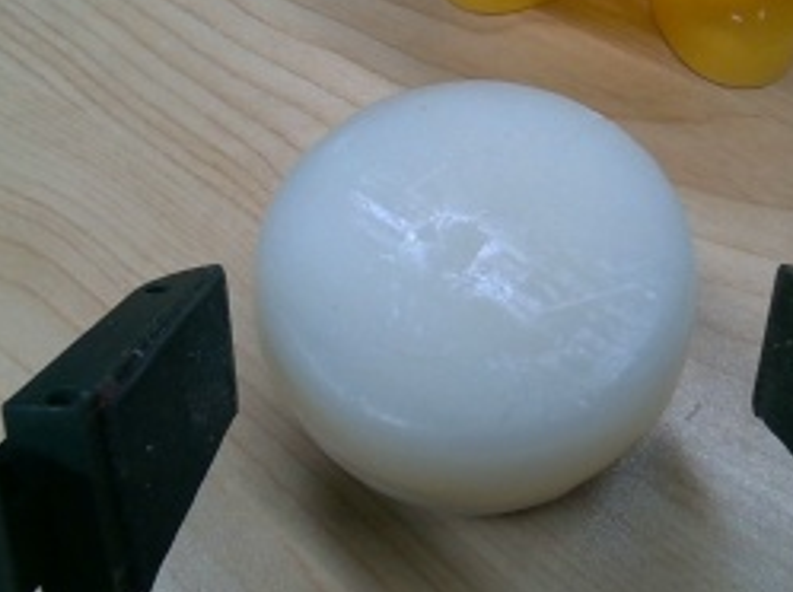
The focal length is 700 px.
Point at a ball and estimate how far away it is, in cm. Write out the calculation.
Position in the image: (476, 288)
Edge pixels: (259, 297), (692, 297)
Apparent span = 692 - 259 = 433 px
Physical span ≈ 6.0 cm
Depth = focal length × physical span / apparent span = 700 × 6.0 / 433 = 9.7 cm
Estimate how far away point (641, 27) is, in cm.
16.5
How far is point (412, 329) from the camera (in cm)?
9.0
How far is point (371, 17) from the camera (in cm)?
17.2
